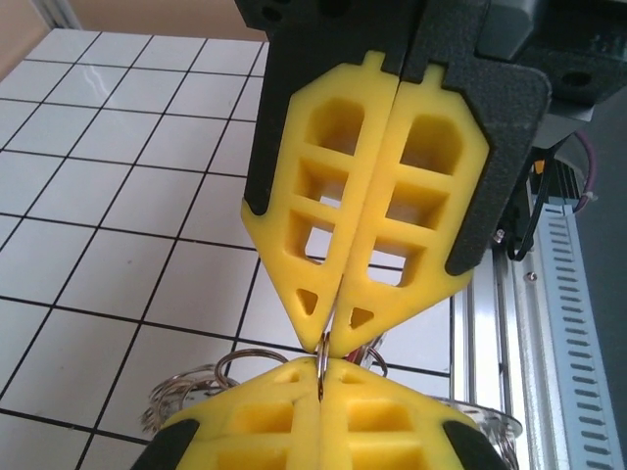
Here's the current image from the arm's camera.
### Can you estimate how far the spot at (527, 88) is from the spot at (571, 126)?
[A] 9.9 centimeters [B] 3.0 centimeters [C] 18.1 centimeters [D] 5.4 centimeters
D

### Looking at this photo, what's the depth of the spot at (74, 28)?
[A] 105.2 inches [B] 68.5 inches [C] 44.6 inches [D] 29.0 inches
D

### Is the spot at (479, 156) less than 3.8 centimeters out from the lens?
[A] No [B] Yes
A

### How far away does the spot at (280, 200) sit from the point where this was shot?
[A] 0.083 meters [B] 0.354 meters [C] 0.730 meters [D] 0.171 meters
A

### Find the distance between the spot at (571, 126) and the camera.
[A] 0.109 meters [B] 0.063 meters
A

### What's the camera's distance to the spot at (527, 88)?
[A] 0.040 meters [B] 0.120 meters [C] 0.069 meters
C

